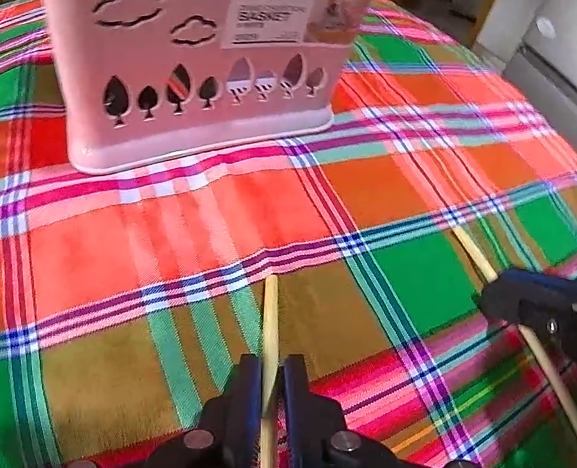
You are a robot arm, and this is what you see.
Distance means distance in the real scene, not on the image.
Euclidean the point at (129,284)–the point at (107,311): 0.013 metres
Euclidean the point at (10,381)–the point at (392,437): 0.138 metres
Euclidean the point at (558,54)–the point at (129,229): 1.121 metres
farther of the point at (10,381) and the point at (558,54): the point at (558,54)
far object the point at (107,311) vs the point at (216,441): the point at (107,311)
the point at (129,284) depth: 0.131 metres
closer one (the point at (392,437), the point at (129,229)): the point at (392,437)
